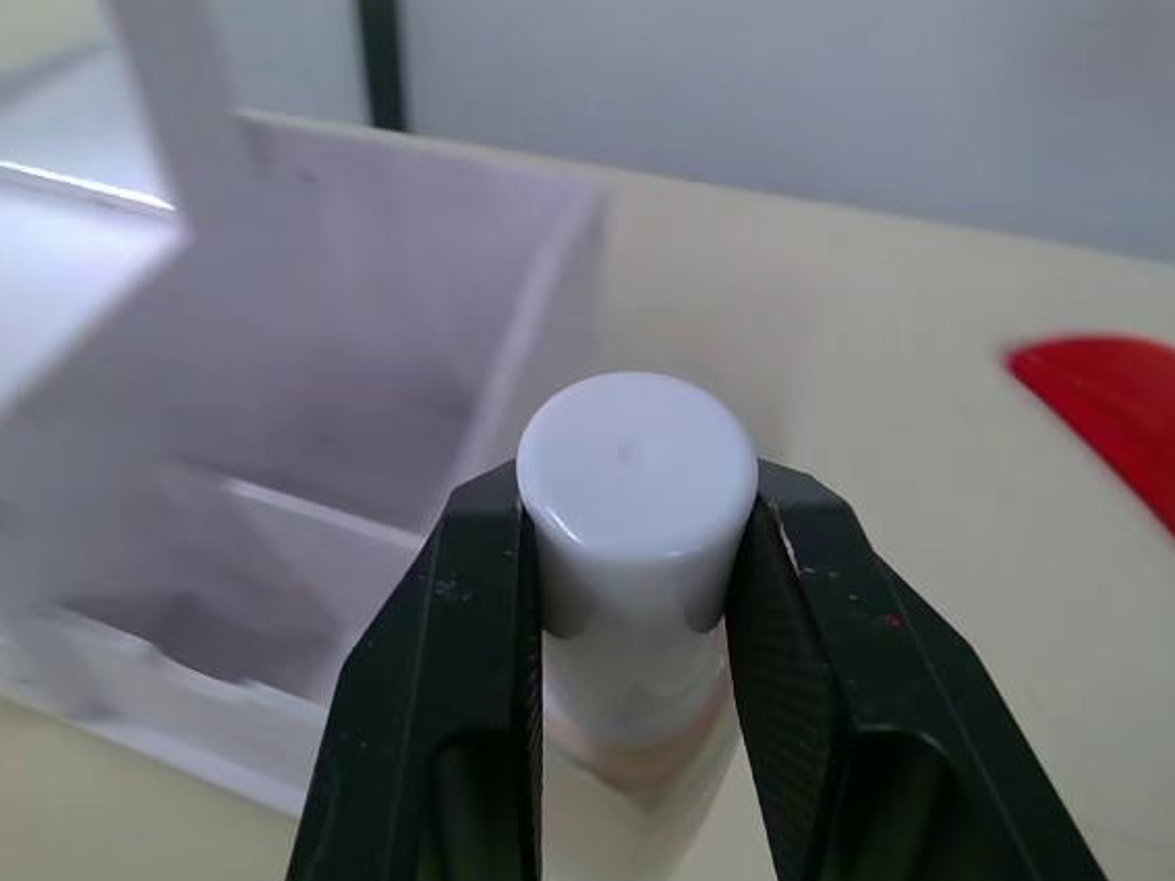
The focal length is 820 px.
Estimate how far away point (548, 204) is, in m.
0.290
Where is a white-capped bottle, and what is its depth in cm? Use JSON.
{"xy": [637, 471], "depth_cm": 8.3}
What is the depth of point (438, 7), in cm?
81.0
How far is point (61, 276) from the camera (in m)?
0.264
